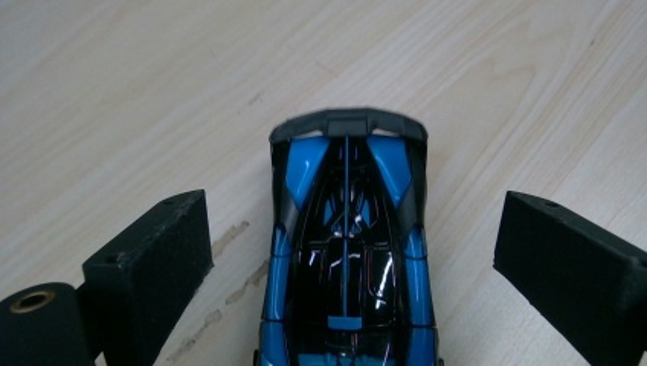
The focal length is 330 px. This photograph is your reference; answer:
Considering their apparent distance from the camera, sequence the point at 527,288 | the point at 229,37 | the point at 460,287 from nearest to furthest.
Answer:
the point at 527,288
the point at 460,287
the point at 229,37

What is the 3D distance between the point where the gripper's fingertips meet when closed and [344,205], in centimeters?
1.1

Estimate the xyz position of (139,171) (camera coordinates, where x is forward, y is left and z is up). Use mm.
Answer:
(187, 104, 7)

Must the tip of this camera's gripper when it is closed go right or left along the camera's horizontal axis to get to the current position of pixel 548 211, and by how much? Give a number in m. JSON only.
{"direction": "right", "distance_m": 0.045}

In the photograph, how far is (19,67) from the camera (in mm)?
237

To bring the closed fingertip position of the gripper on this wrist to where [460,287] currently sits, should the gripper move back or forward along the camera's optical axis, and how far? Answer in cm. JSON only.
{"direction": "forward", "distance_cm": 2.9}

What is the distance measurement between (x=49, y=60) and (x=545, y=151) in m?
0.324

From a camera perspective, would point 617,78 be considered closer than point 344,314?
No

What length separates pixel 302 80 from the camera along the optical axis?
0.201m

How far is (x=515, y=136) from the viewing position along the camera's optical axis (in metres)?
0.170

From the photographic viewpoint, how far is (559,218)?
7.6 centimetres

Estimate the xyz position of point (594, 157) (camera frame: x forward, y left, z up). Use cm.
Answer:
(16.0, -13.2, 1.2)

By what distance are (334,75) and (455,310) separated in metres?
0.142

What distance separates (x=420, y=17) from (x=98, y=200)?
0.222m

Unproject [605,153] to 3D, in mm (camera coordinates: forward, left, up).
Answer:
(160, -137, 15)

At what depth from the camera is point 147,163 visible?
188 millimetres

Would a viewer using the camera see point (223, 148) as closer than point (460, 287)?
No

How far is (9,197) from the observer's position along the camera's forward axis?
7.47 inches

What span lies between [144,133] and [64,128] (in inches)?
2.22

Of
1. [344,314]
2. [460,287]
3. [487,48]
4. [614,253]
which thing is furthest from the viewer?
[487,48]

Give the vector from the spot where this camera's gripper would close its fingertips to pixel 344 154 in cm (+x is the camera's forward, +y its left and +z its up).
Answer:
(1.9, 0.1, 1.9)

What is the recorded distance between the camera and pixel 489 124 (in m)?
0.174

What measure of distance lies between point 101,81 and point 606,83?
30.5cm

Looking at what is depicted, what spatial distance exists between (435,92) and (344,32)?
0.241 ft

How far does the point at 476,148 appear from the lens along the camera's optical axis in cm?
16.9

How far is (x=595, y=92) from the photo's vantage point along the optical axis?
0.175 metres

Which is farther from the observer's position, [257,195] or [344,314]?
[257,195]
